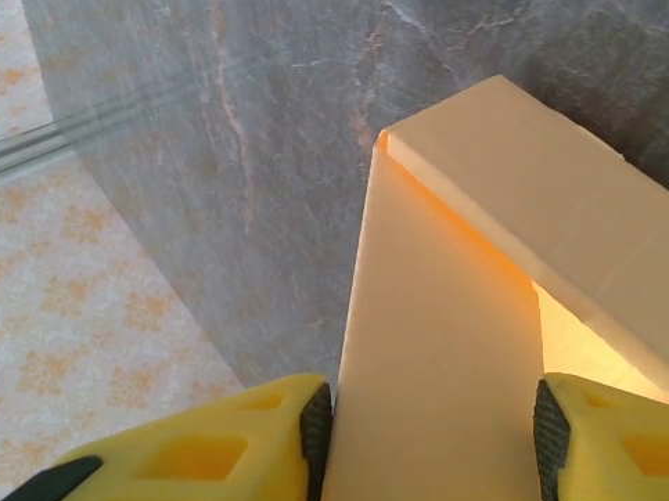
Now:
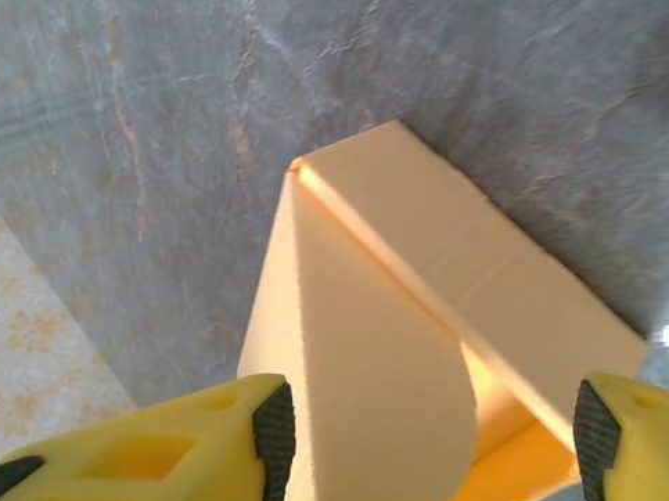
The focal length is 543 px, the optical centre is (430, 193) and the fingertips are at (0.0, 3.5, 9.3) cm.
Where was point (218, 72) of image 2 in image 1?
[338, 57]
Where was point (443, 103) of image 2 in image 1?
[644, 85]
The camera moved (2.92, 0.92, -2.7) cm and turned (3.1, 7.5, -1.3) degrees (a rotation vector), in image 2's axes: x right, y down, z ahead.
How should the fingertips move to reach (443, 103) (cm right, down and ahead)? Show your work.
In image 1: (644, 85)
Lens distortion: small
Corrected for the turn = (644, 85) rotated by (-3.1, -7.5, 1.3) degrees = (566, 123)
Parallax in x = 566 - 443 = 123 px
Pixels from centre = 566 - 430 = 136 px
Depth = (focal length × move right - pixels from centre × move ahead) / parallax = (543 × 2.92 - 136 × (-2.7)) / 123 = (1585.56 - (-367.2)) / 123 = 1952.76 / 123 = 15.9 cm
Right of the camera = (x - centre x) × depth / focal length = (443 - 430) × 15.9 / 543 = 0.4 cm
Down from the camera = (y - centre y) × depth / focal length = (103 - 193) × 15.9 / 543 = -2.6 cm
From the fingertips = (right, down, depth) - fingertips = (0.4, -2.6, 15.9) - (0.0, 3.5, 9.3) = (0.4, -6.1, 6.6) cm
Would closing now pinch that exact spot? no
